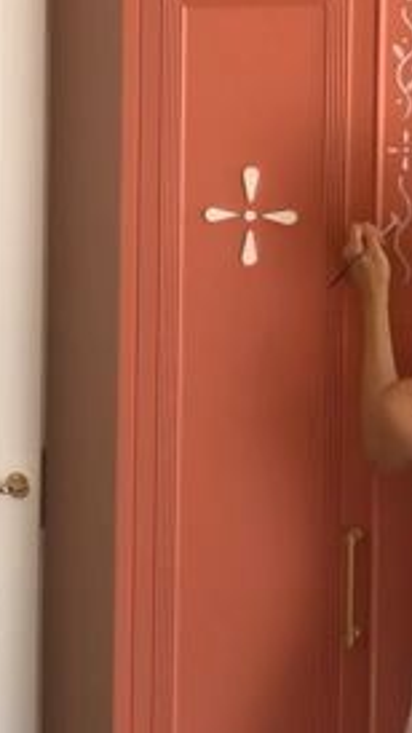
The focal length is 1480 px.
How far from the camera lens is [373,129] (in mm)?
2060

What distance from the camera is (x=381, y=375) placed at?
1.96 meters

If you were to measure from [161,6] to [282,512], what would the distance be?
0.77 m

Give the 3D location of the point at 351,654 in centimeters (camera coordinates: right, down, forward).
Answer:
(21, 41, 218)

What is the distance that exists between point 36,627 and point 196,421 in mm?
685

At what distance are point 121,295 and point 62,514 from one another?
70 centimetres

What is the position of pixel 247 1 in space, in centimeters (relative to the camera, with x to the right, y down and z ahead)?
(6, -53, 211)

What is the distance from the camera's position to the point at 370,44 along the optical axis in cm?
205

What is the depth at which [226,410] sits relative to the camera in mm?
2216

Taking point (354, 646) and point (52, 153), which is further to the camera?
point (52, 153)

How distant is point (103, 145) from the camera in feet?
8.92

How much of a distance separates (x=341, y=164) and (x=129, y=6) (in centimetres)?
42

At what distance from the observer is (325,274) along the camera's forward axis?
6.97ft

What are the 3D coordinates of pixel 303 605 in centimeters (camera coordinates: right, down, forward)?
(14, 35, 221)

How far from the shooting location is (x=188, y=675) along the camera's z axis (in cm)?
230

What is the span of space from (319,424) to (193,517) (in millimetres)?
253

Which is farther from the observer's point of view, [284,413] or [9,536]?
[9,536]

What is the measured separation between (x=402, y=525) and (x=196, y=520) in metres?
0.32

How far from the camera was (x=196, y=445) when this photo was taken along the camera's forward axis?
7.35 ft

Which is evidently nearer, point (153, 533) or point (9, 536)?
point (153, 533)

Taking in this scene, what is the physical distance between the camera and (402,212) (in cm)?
206
